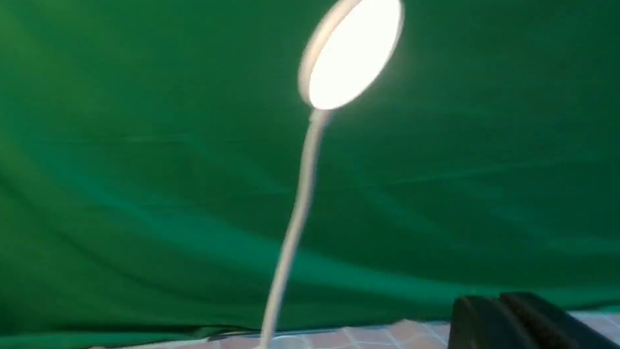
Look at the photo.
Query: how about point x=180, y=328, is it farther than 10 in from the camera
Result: yes
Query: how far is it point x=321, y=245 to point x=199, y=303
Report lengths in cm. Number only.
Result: 13.9
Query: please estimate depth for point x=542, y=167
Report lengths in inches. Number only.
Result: 26.0
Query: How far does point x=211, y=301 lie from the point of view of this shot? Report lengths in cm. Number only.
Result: 61.1
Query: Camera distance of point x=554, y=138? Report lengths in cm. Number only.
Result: 65.7
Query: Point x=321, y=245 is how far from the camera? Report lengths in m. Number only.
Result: 0.614
